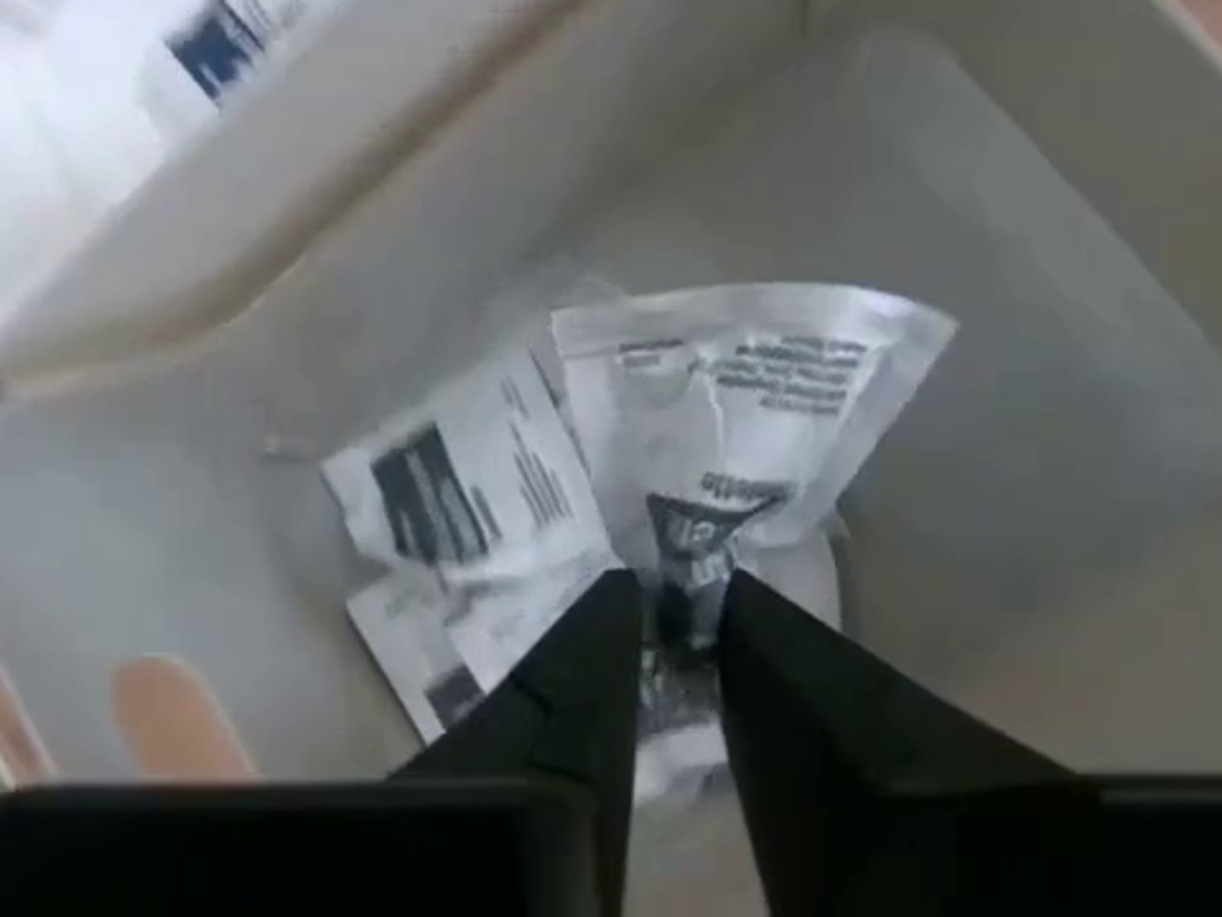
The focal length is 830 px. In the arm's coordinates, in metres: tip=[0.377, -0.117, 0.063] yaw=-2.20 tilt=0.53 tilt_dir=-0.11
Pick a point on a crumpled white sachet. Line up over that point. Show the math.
Crumpled white sachet: pixel (731, 406)
Spot straight below the gripper: (691, 596)
Offset right in the picture ≈ 0.006 m
Offset up in the picture ≈ 0.026 m
Picture right, in the arm's axes = (cos(yaw), sin(yaw)) = (cos(-2.20), sin(-2.20)) = (-0.589, -0.808)
Picture up, in the arm's axes = (-sin(yaw), cos(yaw)) = (0.808, -0.589)
Move = offset right × picture right + offset up × picture up = 0.006 × (-0.589, -0.808) + 0.026 × (0.808, -0.589) = (0.017, -0.020) m
New position = tip + move = (0.377, -0.117) + (0.017, -0.020) = (0.394, -0.137) m
Distance to move = √(0.017² + (-0.020)²) = 0.026 m
Lined up before moving (within 0.02 m)? 0.026 ≥ 0.02, so no
